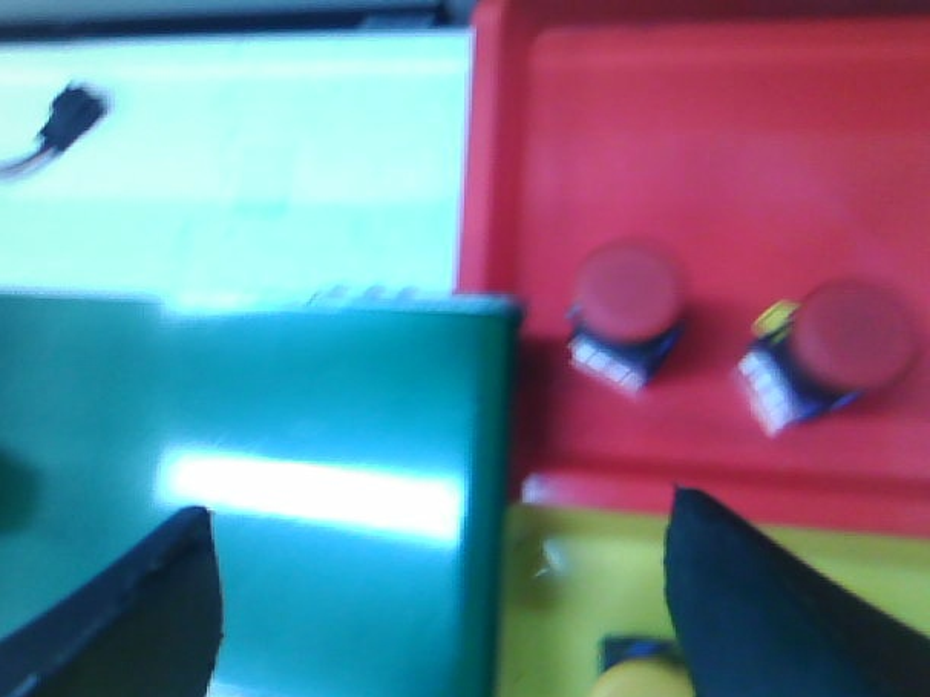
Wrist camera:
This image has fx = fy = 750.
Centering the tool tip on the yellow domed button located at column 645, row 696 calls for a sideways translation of 0.061 meters to the right.
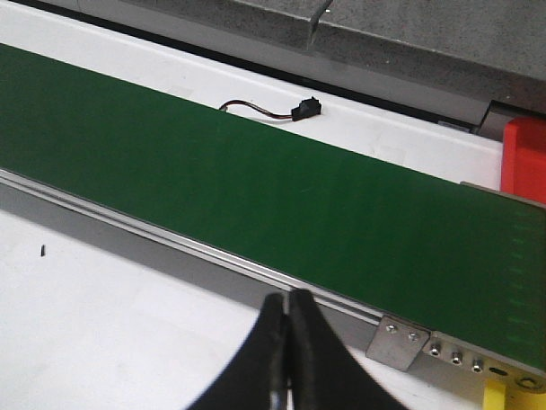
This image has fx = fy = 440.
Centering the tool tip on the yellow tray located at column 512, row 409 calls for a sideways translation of 0.169 meters to the right.
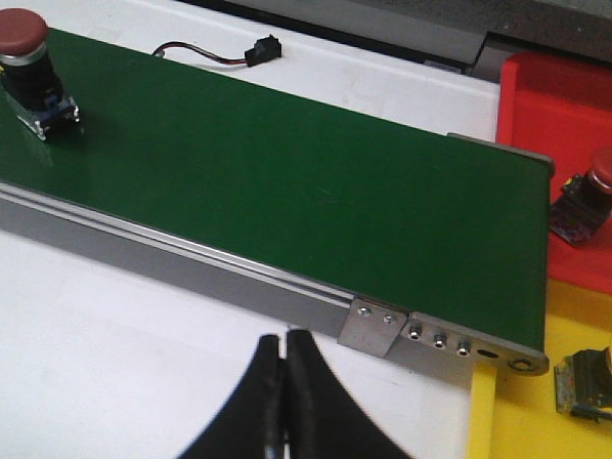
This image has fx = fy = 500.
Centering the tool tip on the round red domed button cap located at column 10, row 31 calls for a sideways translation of 0.154 meters to the left.
